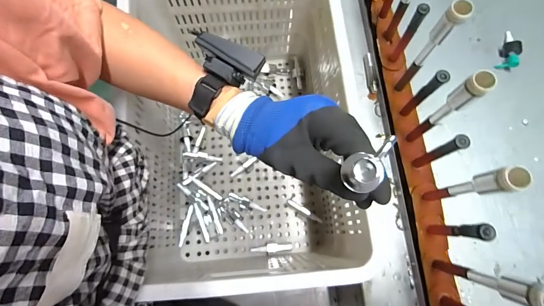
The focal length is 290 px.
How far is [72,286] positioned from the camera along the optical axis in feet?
0.623

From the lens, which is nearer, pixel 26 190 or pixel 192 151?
pixel 26 190

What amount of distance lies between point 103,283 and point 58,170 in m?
0.168

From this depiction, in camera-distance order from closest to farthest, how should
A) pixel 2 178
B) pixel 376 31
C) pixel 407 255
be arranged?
pixel 2 178, pixel 407 255, pixel 376 31

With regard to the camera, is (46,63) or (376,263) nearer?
(46,63)

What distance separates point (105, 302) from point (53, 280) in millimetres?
143

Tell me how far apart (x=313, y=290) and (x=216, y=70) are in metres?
0.546

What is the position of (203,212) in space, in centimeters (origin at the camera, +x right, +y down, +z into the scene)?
(-15.6, 13.5, 65.1)

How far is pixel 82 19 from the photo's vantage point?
0.261m

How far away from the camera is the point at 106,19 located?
30.0 cm

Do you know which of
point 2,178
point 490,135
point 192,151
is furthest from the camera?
point 192,151

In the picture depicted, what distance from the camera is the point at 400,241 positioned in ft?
1.625

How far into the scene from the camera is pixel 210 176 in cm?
67.4

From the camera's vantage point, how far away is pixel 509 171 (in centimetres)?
28.7

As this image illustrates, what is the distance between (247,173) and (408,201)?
34.7 centimetres

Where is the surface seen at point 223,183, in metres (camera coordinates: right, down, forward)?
(-0.114, 0.072, 0.676)

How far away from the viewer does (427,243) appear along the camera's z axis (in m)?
0.472

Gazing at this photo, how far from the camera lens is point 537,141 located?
537mm

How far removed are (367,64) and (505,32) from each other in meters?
0.303

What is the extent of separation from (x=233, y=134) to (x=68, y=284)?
17.6 cm

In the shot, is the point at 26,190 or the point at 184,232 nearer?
the point at 26,190

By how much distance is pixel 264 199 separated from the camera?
0.673 meters

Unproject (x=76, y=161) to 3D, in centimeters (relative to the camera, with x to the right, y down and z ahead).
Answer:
(-13.8, 0.6, 20.3)
